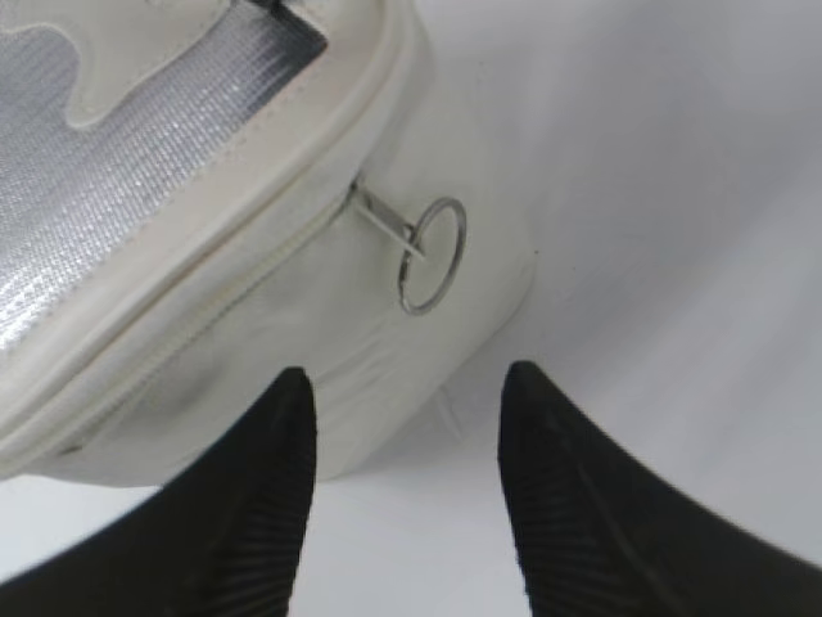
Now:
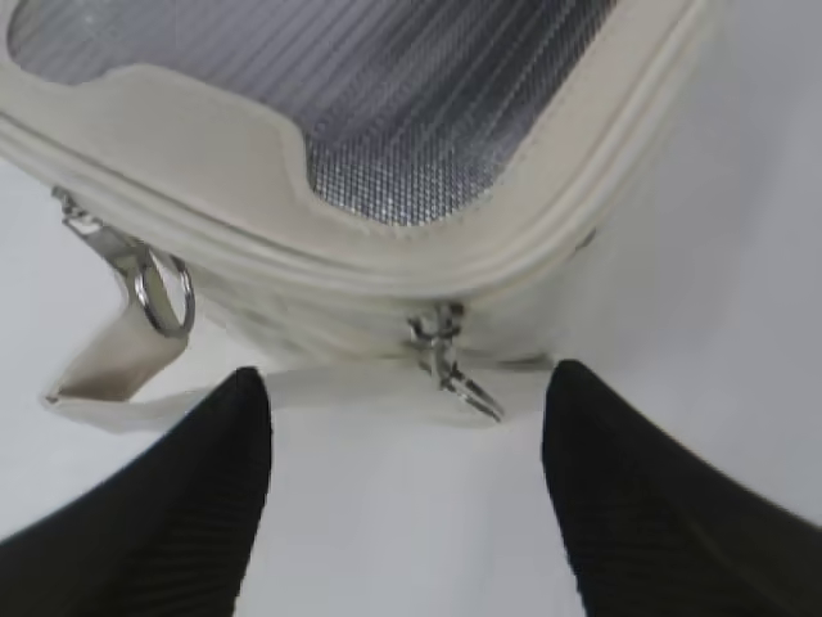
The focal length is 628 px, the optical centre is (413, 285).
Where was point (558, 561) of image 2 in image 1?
out of view
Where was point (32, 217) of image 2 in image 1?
out of view
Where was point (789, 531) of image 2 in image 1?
on the gripper
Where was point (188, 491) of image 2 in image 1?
on the gripper
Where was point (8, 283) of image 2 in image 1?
out of view
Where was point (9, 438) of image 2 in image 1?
out of view
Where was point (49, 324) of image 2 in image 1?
out of view
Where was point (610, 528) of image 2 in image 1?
on the gripper
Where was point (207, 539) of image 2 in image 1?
on the gripper
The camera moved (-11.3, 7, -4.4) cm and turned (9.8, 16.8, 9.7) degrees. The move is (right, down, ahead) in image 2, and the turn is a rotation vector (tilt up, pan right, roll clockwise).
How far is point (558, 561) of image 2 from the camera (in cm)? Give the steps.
Match in image 1: out of view, so can't triangulate
Depth by eye ≈ 18.8 cm
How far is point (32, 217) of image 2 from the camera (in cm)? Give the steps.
Match in image 1: out of view, so can't triangulate
Depth by eye ≈ 28.0 cm
